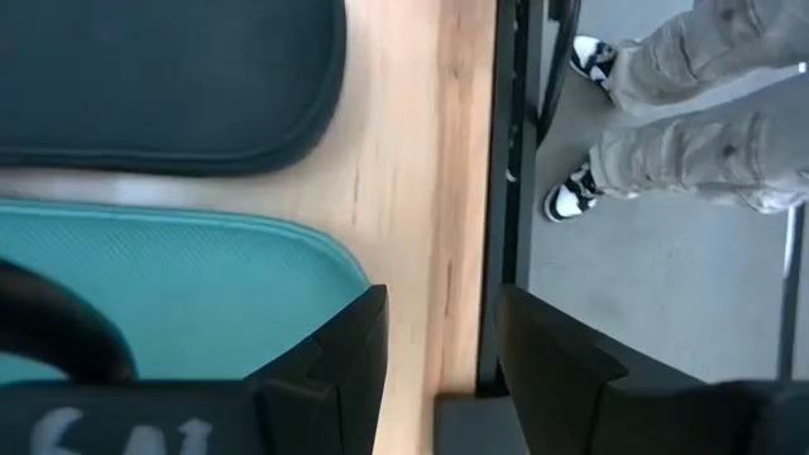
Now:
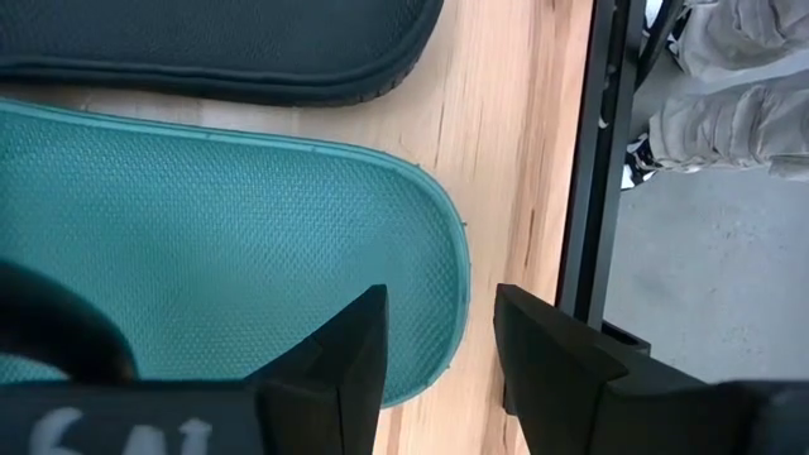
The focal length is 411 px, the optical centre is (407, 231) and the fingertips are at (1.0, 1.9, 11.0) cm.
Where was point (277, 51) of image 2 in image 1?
[183, 134]
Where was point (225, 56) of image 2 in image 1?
[132, 140]
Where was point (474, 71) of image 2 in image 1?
[385, 136]
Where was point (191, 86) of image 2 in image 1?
[100, 166]
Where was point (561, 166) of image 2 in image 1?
[474, 219]
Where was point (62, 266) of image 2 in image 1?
out of view
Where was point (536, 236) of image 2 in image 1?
[455, 287]
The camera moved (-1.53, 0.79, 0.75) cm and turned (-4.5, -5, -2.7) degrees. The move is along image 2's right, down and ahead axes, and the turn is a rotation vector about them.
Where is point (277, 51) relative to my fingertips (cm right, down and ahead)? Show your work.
In image 1: (183, 134)
Lens distortion: small
Corrected for the turn = (183, 134) rotated by (4.5, 5, 2.7) degrees = (229, 95)
Parallax in x = 229 − 277 = -48 px
Pixels from centre = 229 − 407 = -178 px
Depth = (focal length × move right − pixels from centre × move ahead) ÷ parallax = (411 × (-1.53) − (-178) × 0.75) ÷ (-48) = (-628.83 − (-133.5)) ÷ (-48) = -495.33 ÷ (-48) = 10.3 cm
Right of the camera = (x − centre x) × depth ÷ focal length = (277 − 407) × 10.3 ÷ 411 = -3.3 cm
Down from the camera = (y − centre y) × depth ÷ focal length = (51 − 231) × 10.3 ÷ 411 = -4.5 cm
Offset = (right, down, depth) − fingertips = (-3.3, -4.5, 10.3) − (1.0, 1.9, 11.0) = (-4.3, -6.4, -0.7) cm
Between the fingers? no
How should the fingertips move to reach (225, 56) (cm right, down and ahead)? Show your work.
In image 1: (132, 140)
Lens distortion: small
Corrected for the turn = (132, 140) rotated by (4.5, 5, 2.7) degrees = (181, 99)
Parallax in x = 181 − 225 = -44 px
Pixels from centre = 181 − 407 = -226 px
Depth = (focal length × move right − pixels from centre × move ahead) ÷ parallax = (411 × (-1.53) − (-226) × 0.75) ÷ (-44) = (-628.83 − (-169.5)) ÷ (-44) = -459.33 ÷ (-44) = 10.4 cm
Right of the camera = (x − centre x) × depth ÷ focal length = (225 − 407) × 10.4 ÷ 411 = -4.6 cm
Down from the camera = (y − centre y) × depth ÷ focal length = (56 − 231) × 10.4 ÷ 411 = -4.4 cm
Offset = (right, down, depth) − fingertips = (-4.6, -4.4, 10.4) − (1.0, 1.9, 11.0) = (-5.6, -6.3, -0.6) cm
Between the fingers? no
